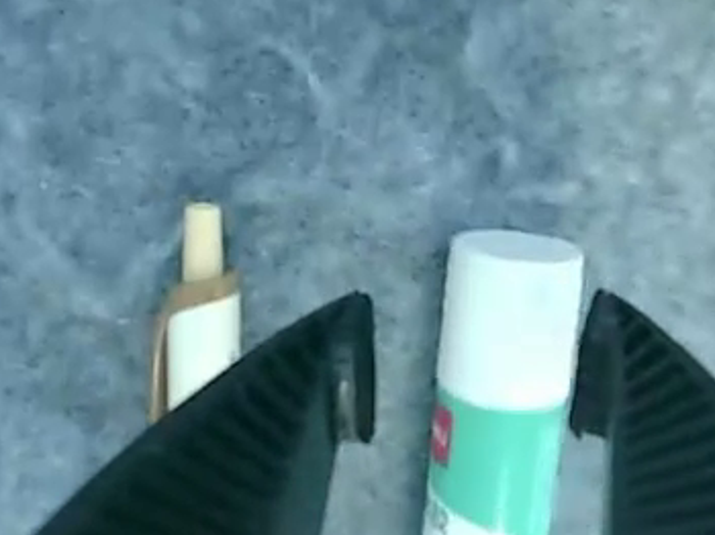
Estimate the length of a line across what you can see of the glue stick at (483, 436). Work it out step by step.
Actual size ≈ 1.9 cm
Edges: (432, 432), (560, 444)
Size in the image = √((560 - 432)² + (444 - 432)²) = 129 px
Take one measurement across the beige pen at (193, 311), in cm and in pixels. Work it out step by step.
Actual size ≈ 1.2 cm
Edges: (162, 310), (241, 313)
Size in the image = √((241 - 162)² + (313 - 310)²) = 79 px
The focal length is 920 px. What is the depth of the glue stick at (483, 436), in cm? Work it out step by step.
Distance from the camera = focal length · actual size / size in the image = 920 · 1.9 / 129 = 13.6 cm
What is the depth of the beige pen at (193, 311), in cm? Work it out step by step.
Distance from the camera = focal length · actual size / size in the image = 920 · 1.2 / 79 = 14.0 cm
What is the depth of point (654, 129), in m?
0.148
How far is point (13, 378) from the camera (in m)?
0.148
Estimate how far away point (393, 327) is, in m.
0.150
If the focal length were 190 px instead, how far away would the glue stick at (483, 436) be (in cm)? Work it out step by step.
Distance from the camera = focal length · actual size / size in the image = 190 · 1.9 / 129 = 2.8 cm
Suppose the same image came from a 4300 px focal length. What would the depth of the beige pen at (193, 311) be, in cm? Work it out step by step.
Distance from the camera = focal length · actual size / size in the image = 4300 · 1.2 / 79 = 65.3 cm
